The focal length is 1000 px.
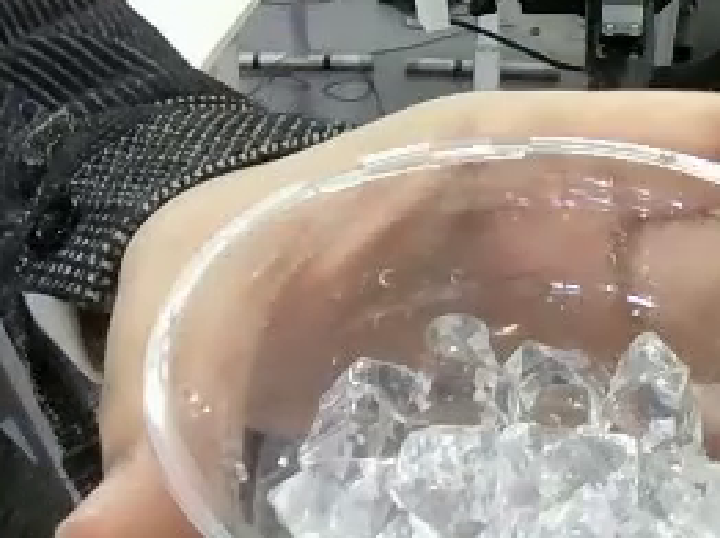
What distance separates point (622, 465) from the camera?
0.393 feet

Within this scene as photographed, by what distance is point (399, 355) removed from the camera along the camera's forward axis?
5.76 inches

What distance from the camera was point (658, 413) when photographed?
0.427 feet

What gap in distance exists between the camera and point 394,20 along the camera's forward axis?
11.749ft

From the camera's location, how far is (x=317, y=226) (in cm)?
13.5

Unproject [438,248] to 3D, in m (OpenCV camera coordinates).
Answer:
(0.011, -0.003, 0.144)

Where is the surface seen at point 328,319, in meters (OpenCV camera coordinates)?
(-0.005, 0.007, 0.140)

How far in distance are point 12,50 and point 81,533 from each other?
6.74 inches

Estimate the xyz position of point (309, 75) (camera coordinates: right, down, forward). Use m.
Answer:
(-0.174, -0.634, 3.234)

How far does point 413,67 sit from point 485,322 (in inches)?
125.80

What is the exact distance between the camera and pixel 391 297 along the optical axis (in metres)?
0.144

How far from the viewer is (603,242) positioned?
140mm

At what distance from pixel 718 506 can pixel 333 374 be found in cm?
5.7

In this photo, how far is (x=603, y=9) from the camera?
0.456 metres

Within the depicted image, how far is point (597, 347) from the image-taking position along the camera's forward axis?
0.146 meters
